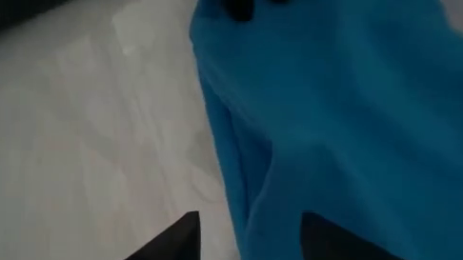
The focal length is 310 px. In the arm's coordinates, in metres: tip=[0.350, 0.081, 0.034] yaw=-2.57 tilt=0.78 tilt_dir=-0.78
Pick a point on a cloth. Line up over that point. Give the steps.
Cloth: pixel (372, 122)
Where the gripper would land: (260, 241)
Error right in the image ≈ 0.062 m
Error up in the image ≈ 0.061 m
Image right, in the arm's axes = (cos(yaw), sin(yaw)) = (cos(-2.57), sin(-2.57)) = (-0.841, -0.541)
Image up, in the arm's axes = (-sin(yaw), cos(yaw)) = (0.541, -0.841)
Move = error right × image right + error up × image up = 0.062 × (-0.841, -0.541) + 0.061 × (0.541, -0.841) = (-0.019, -0.085) m
New position = tip + move = (0.350, 0.081) + (-0.019, -0.085) = (0.331, -0.004) m
Distance to move = √((-0.019)² + (-0.085)²) = 0.087 m
Already lined up (within 0.02 m)? 0.087 ≥ 0.02, so no
